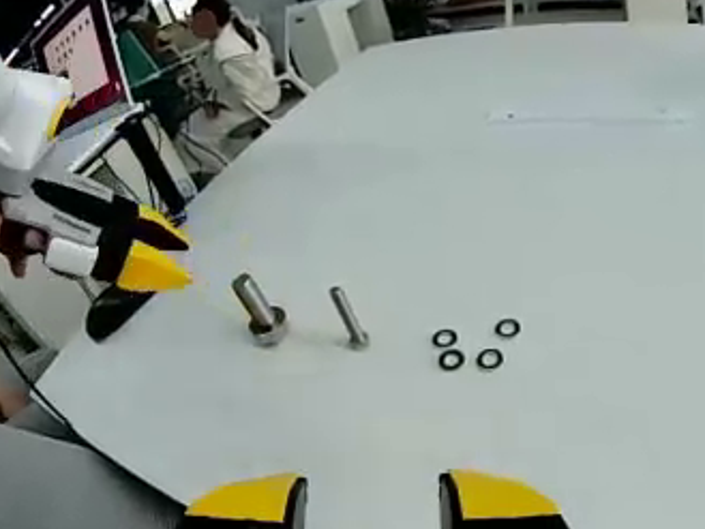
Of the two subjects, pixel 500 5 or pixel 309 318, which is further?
pixel 500 5

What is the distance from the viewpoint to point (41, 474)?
0.918ft

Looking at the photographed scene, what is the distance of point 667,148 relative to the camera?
0.428 m

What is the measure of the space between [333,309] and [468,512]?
12.89 inches

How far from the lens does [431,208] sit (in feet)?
1.586

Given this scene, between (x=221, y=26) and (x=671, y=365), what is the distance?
2475 millimetres

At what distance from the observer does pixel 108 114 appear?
27.05 inches

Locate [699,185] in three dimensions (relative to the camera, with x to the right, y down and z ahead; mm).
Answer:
(366, -87, 365)

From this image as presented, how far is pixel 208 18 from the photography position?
6.747 ft

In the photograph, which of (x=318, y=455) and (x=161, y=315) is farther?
(x=161, y=315)

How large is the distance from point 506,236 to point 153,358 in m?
0.381

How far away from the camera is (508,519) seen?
3.14 inches

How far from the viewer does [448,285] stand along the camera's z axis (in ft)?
1.255

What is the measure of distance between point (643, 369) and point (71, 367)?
595mm

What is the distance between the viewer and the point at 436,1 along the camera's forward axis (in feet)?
14.673

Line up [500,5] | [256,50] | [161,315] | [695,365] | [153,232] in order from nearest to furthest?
[695,365] → [153,232] → [161,315] → [256,50] → [500,5]

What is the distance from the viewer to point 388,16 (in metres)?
4.235

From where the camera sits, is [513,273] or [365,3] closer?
[513,273]

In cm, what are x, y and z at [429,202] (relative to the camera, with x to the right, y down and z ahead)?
(8.6, -7.0, 49.4)

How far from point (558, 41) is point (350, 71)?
0.522 meters

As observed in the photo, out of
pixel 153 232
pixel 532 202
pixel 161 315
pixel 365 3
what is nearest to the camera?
pixel 153 232

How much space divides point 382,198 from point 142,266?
327 millimetres

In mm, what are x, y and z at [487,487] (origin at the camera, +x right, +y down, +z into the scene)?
(32, 52, 93)
